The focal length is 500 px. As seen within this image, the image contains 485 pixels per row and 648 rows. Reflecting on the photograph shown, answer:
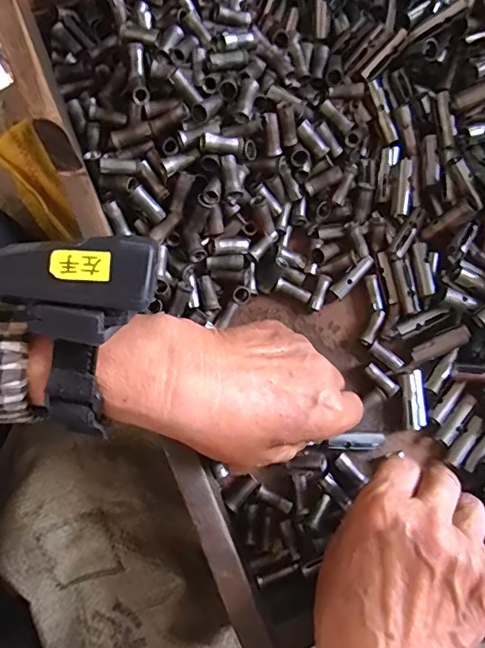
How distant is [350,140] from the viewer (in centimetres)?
33.5

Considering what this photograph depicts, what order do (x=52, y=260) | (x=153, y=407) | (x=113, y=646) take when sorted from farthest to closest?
(x=113, y=646), (x=153, y=407), (x=52, y=260)

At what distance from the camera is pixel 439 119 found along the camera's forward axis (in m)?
0.333

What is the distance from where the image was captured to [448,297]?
319 mm

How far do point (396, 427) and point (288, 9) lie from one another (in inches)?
11.96

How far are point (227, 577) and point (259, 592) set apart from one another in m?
0.057

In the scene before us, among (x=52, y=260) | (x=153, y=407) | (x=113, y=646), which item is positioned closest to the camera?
(x=52, y=260)

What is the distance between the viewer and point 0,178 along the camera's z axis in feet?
1.333

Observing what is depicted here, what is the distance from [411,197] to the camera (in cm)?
34.0

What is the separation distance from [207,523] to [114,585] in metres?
0.099

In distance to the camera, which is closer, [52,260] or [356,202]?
[52,260]

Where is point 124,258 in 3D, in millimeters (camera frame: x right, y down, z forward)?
(-50, -28, 212)

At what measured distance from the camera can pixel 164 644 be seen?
0.312 meters

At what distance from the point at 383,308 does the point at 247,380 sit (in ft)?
0.450

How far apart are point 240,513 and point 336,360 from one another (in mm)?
119

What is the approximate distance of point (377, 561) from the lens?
0.234m

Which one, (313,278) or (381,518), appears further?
(313,278)

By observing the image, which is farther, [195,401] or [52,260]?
[195,401]

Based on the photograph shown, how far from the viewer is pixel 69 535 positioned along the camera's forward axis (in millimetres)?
319

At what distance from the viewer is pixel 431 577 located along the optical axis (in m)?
0.230

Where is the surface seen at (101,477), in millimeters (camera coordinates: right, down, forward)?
(-93, 102, 332)

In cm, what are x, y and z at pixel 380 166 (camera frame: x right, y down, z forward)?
(9.5, -10.8, 34.3)

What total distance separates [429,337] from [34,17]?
358mm
